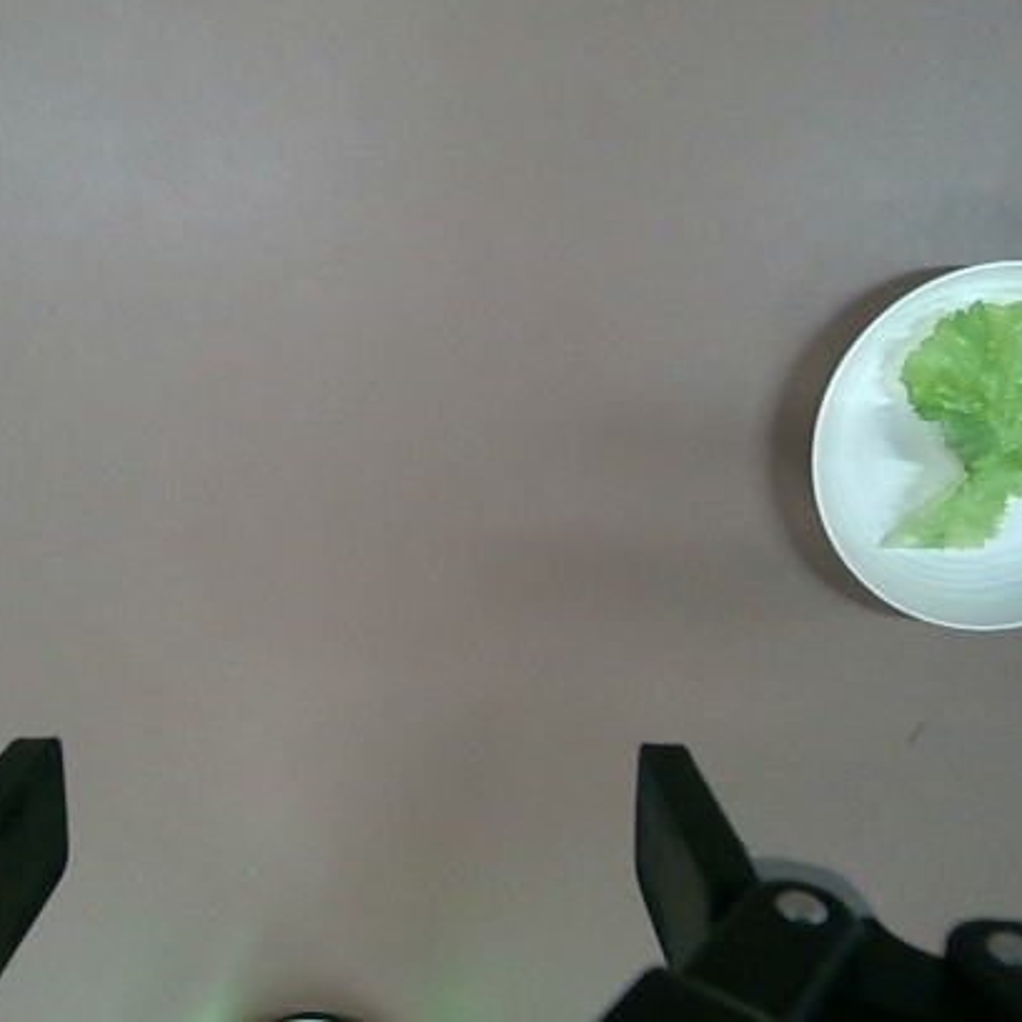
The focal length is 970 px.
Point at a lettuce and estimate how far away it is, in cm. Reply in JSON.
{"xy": [1003, 419], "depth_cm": 58.4}
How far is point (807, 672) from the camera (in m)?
0.634
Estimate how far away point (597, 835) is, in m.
0.657
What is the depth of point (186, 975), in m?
0.682
